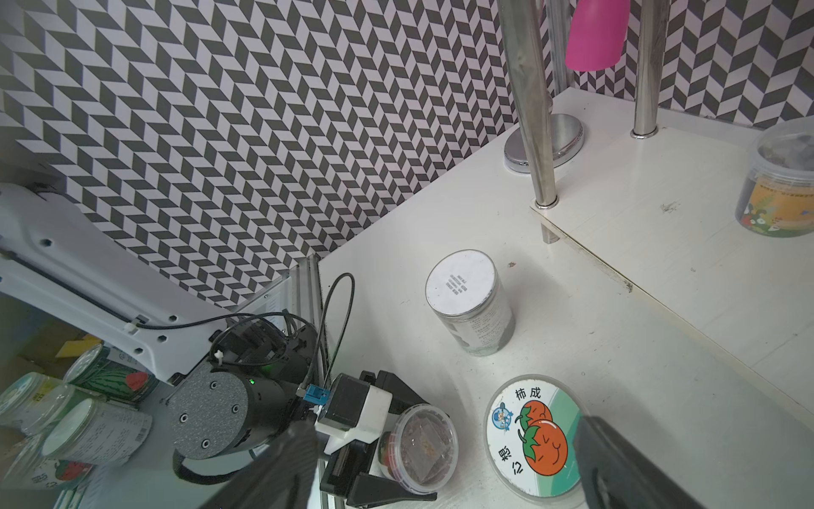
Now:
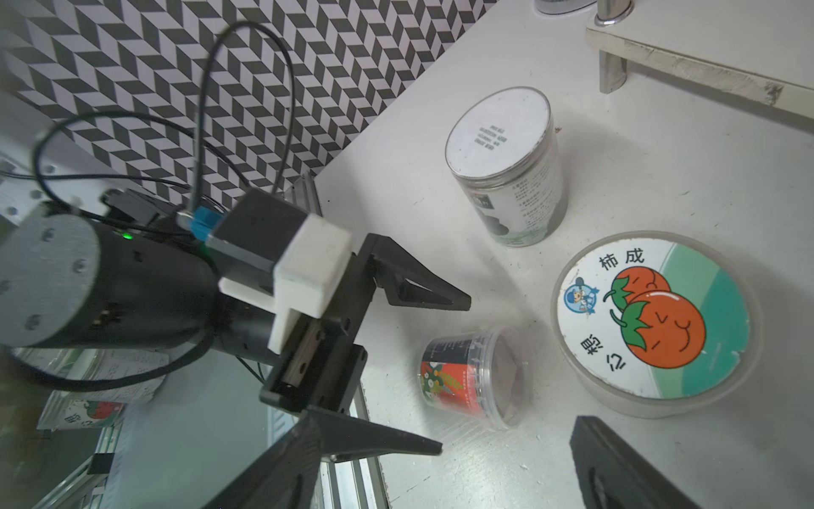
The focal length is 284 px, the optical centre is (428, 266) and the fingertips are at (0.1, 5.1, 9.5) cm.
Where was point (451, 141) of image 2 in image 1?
[430, 279]
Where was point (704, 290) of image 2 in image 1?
[570, 423]
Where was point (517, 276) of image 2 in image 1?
[472, 381]
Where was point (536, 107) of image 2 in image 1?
[487, 270]
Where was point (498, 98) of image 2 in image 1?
[464, 255]
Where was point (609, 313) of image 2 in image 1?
[517, 431]
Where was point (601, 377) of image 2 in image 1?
[508, 478]
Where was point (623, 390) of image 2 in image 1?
[520, 488]
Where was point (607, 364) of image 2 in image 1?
[512, 469]
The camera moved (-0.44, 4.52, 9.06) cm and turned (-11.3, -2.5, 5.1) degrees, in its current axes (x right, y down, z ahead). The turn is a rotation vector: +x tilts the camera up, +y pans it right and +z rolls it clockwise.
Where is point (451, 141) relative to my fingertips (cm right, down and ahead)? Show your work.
In image 1: (430, 279)
Lens distortion: small, but non-square pixels can throw off triangulation
Depth ~ 23.2 cm
Right of the camera ~ 1.9 cm
Down from the camera ~ -9.6 cm
Offset = (right, down, depth) - fingertips = (1.9, -9.6, 23.2) - (0.1, 5.1, 9.5) = (1.8, -14.7, 13.7) cm
Would the fingertips close on that exact spot? no
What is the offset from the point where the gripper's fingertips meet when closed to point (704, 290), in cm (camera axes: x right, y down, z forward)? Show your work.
In image 1: (570, 423)
Lens distortion: small
Without the rotation = (570, 423) rotated by (11.3, 2.5, -5.1) degrees = (584, 346)
Disparity in x = 584 - 704 = -120 px
Pixels from centre = 584 - 428 = 156 px
Depth = (focal length * move right - pixels from centre * move ahead) / disparity = (284 * (-0.44) - 156 * 9.06) / (-120) = (-124.96 - 1413.36) / (-120) = -1538.32 / (-120) = 12.8 cm
Right of the camera = (x - centre x) * depth / focal length = (704 - 428) * 12.8 / 284 = 12.4 cm
Down from the camera = (y - centre y) * depth / focal length = (290 - 266) * 12.8 / 284 = 1.1 cm
Offset = (right, down, depth) - fingertips = (12.4, 1.1, 12.8) - (0.1, 5.1, 9.5) = (12.3, -4.0, 3.3) cm
Would the fingertips close on that exact spot? no
